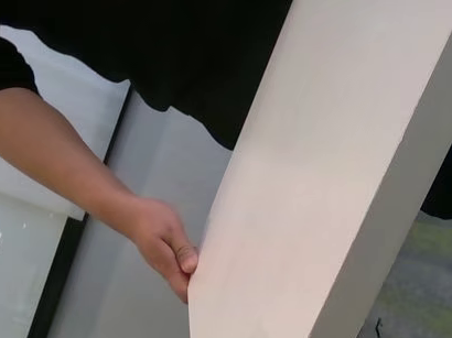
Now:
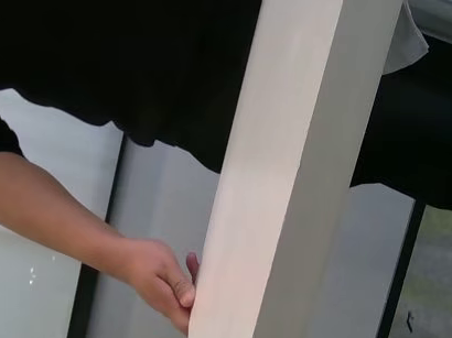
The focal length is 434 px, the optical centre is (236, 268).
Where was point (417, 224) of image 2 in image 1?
hidden
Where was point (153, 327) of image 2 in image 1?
[127, 303]
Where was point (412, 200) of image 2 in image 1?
hidden
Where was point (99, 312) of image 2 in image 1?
[74, 281]
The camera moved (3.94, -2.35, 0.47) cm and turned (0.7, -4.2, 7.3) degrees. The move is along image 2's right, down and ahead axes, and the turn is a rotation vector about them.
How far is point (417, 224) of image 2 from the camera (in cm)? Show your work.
Same point in image 1: hidden, so can't triangulate
Depth: about 145.2 cm
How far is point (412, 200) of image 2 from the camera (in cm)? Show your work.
Same point in image 1: hidden, so can't triangulate
Depth: about 147.0 cm
